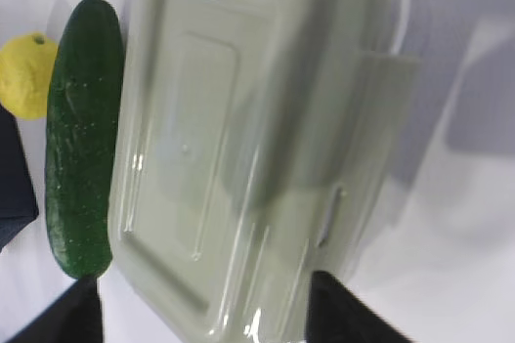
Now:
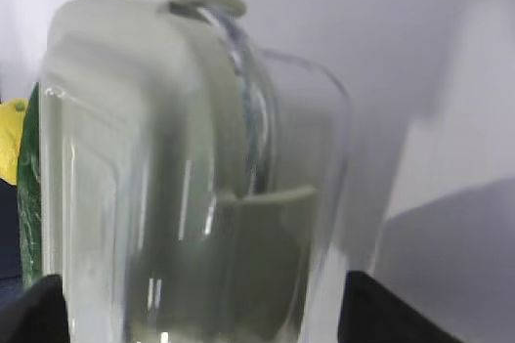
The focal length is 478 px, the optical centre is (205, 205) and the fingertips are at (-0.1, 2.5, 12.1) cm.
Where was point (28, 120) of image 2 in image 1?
[65, 45]
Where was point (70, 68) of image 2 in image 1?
out of view
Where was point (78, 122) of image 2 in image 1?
[189, 15]
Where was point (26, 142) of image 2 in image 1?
[62, 67]
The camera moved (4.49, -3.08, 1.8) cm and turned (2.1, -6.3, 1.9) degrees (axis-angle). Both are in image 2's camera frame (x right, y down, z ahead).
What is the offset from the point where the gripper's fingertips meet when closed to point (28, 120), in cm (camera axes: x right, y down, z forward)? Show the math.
In image 1: (65, 45)
Lens distortion: small
With the camera's turn undone = (65, 45) rotated by (-2.1, 6.3, -1.9) degrees = (117, 72)
Parallax in x = 117 - 28 = 89 px
Pixels from centre = 117 - 205 = -88 px
Depth = (focal length * move right - pixels from centre * move ahead) / parallax = (478 * 4.49 - (-88) * 1.8) / 89 = (2146.22 - (-158.4)) / 89 = 2304.62 / 89 = 25.9 cm
Right of the camera = (x - centre x) * depth / focal length = (28 - 205) * 25.9 / 478 = -9.6 cm
Down from the camera = (y - centre y) * depth / focal length = (120 - 205) * 25.9 / 478 = -4.6 cm
Offset = (right, down, depth) - fingertips = (-9.6, -4.6, 25.9) - (-0.1, 2.5, 12.1) = (-9.5, -7.1, 13.8) cm
Between the fingers? no
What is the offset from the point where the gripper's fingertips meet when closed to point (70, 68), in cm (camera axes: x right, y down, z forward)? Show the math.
In image 1: out of view, so can't triangulate
Depth ≈ 12.7 cm
Right of the camera = (x - centre x) * depth / focal length = (70 - 205) * 12.7 / 478 = -3.6 cm
Down from the camera = (y - centre y) * depth / focal length = (68 - 205) * 12.7 / 478 = -3.6 cm
Offset = (right, down, depth) - fingertips = (-3.6, -3.6, 12.7) - (-0.1, 2.5, 12.1) = (-3.5, -6.1, 0.6) cm
Between the fingers? no
